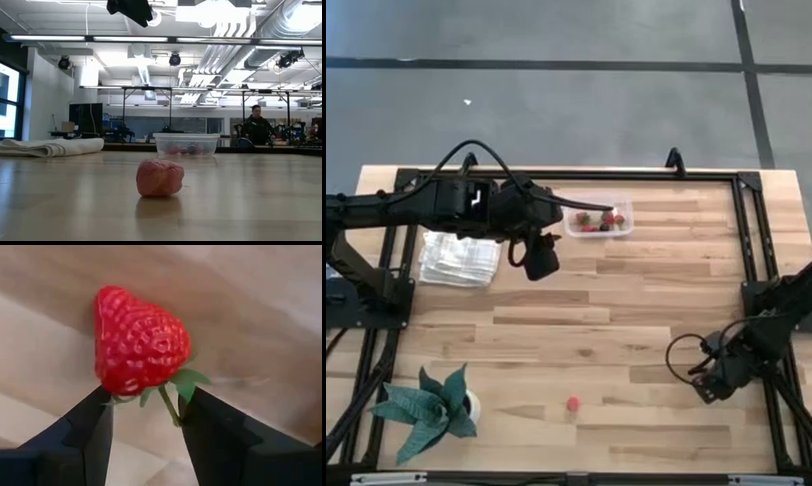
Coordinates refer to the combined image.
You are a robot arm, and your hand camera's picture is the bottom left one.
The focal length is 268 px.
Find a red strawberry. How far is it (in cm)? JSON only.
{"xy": [138, 343], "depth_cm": 8.3}
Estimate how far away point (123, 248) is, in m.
0.084
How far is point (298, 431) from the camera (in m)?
0.120
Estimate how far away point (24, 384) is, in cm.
12.4
